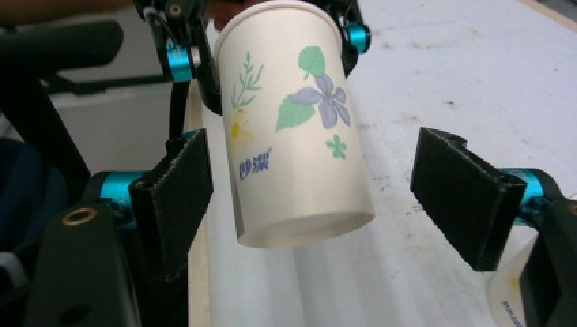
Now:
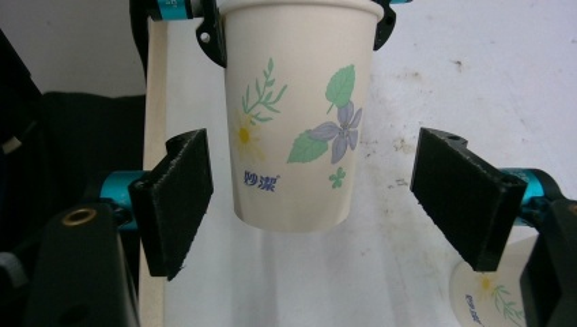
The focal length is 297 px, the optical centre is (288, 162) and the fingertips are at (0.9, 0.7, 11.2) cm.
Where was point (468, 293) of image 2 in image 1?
[504, 299]
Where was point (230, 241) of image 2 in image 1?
[267, 277]
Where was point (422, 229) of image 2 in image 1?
[446, 248]
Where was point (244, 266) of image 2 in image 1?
[282, 299]
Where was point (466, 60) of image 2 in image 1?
[457, 99]
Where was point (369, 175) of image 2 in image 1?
[386, 205]
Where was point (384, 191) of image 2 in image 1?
[403, 218]
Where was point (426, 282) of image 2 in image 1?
[462, 299]
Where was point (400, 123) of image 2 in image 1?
[407, 158]
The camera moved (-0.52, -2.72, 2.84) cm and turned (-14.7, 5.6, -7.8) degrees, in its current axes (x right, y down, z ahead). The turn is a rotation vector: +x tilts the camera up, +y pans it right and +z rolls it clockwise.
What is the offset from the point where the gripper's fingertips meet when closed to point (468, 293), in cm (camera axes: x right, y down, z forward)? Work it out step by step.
Same point in image 1: (504, 299)
Lens distortion: small
Without the rotation = (504, 299) rotated by (14.7, -5.6, 7.8) degrees = (434, 232)
Shift in y = 232 − 293 = -61 px
Pixels from centre = 232 − 162 = 70 px
Depth = (focal length × move down − pixels from centre × move ahead) ÷ shift = (297 × (-2.72) − 70 × 2.84) ÷ (-61) = (-807.84 − 198.8) ÷ (-61) = -1006.64 ÷ (-61) = 16.5 cm
Right of the camera ≈ 10.1 cm
Down from the camera ≈ 7.4 cm
Offset = (right, down, depth) − fingertips = (10.1, 7.4, 16.5) − (0.9, 0.7, 11.2) = (9.2, 6.7, 5.3) cm
Between the fingers? no
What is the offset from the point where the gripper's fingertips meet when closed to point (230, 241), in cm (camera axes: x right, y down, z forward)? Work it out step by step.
Same point in image 1: (267, 277)
Lens distortion: small
Without the rotation = (267, 277) rotated by (14.7, -5.6, 7.8) degrees = (230, 191)
Shift in y = 191 − 241 = -50 px
Pixels from centre = 191 − 162 = 29 px
Depth = (focal length × move down − pixels from centre × move ahead) ÷ shift = (297 × (-2.72) − 29 × 2.84) ÷ (-50) = (-807.84 − 82.36) ÷ (-50) = -890.2 ÷ (-50) = 17.8 cm
Right of the camera = (x − centre x) × depth ÷ focal length = (230 − 288) × 17.8 ÷ 297 = -3.5 cm
Down from the camera = (y − centre y) × depth ÷ focal length = (241 − 162) × 17.8 ÷ 297 = 4.7 cm
Offset = (right, down, depth) − fingertips = (-3.5, 4.7, 17.8) − (0.9, 0.7, 11.2) = (-4.4, 4.0, 6.6) cm
Between the fingers? no
